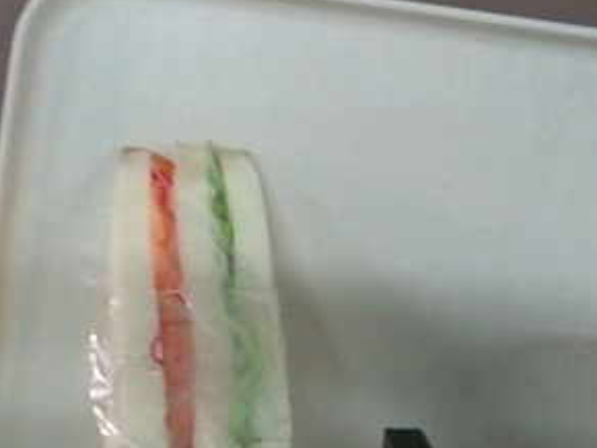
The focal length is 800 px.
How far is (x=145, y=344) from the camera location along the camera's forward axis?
22.3 centimetres

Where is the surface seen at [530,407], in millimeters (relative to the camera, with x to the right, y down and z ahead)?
(79, 63, 295)

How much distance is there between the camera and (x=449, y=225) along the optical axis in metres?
0.287

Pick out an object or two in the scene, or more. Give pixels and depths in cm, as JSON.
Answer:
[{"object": "sandwich", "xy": [196, 387], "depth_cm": 21.6}]

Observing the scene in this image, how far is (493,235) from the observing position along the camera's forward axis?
28.8cm

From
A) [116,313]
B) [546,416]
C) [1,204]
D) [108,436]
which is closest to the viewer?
[108,436]

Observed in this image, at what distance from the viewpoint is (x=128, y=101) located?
277mm

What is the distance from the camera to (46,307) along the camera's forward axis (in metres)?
0.285

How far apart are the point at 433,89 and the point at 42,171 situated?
0.141 metres

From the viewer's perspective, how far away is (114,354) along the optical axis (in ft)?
0.741

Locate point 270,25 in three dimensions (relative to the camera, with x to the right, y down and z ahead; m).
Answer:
(-0.010, -0.070, 0.276)

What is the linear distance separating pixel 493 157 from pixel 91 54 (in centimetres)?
14.5

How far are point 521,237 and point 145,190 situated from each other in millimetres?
131

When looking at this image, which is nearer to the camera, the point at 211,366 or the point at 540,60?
the point at 211,366

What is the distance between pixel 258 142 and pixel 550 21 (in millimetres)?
107

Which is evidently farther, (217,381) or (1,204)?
(1,204)

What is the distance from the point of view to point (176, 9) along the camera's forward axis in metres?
0.274

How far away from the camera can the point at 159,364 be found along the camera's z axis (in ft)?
0.718
